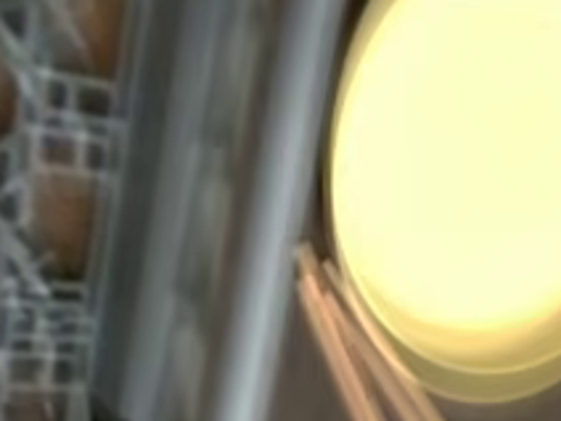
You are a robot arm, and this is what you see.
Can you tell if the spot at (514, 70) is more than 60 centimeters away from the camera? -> No
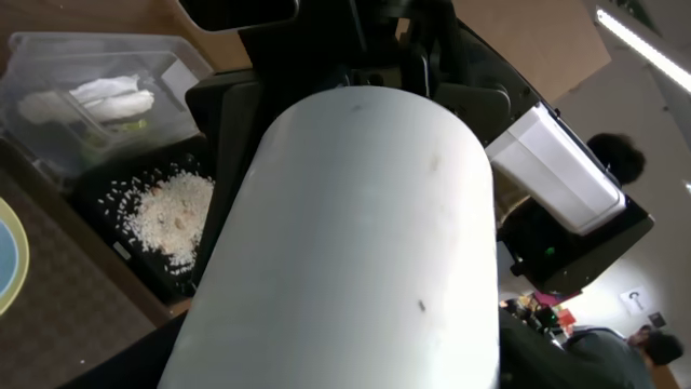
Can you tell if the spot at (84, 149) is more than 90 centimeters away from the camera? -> No
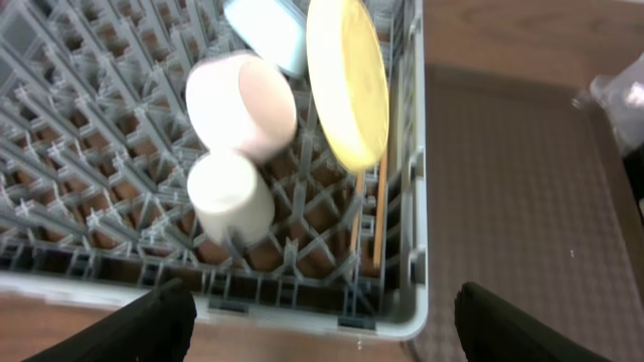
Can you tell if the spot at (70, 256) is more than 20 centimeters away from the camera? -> Yes
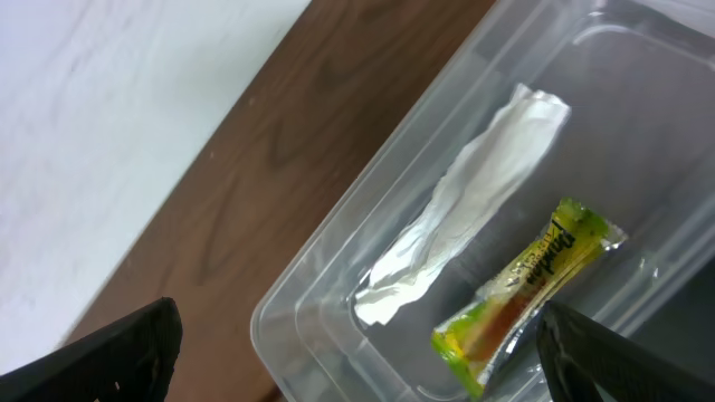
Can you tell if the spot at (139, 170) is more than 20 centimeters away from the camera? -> Yes
